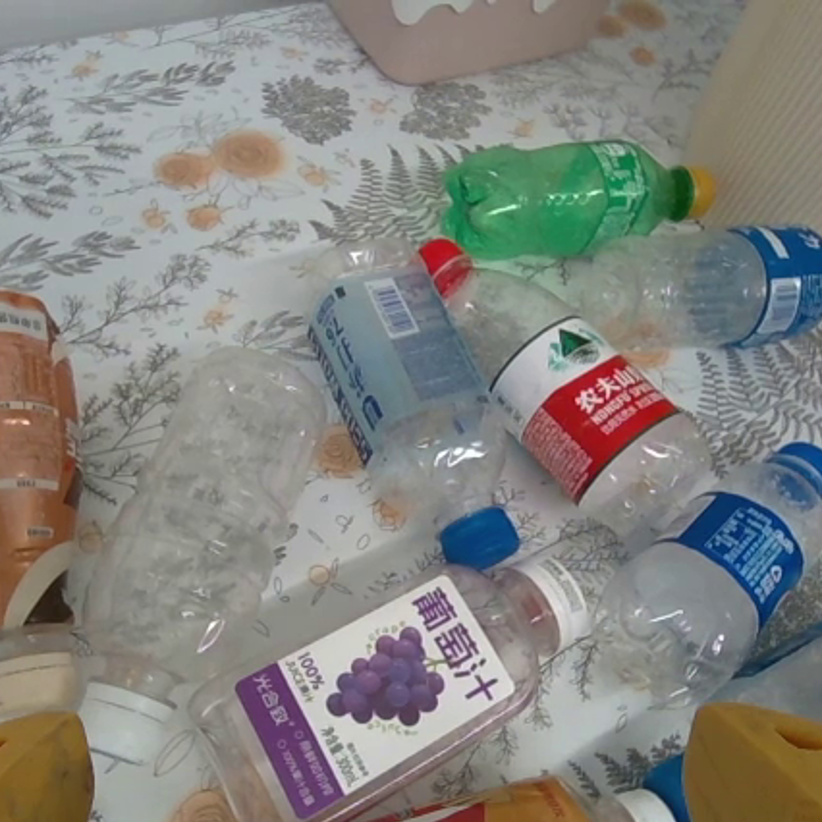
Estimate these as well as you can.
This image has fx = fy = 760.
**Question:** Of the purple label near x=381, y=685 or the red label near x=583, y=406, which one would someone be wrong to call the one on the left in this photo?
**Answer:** the red label

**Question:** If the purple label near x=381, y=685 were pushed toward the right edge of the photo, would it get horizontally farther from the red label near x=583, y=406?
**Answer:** no

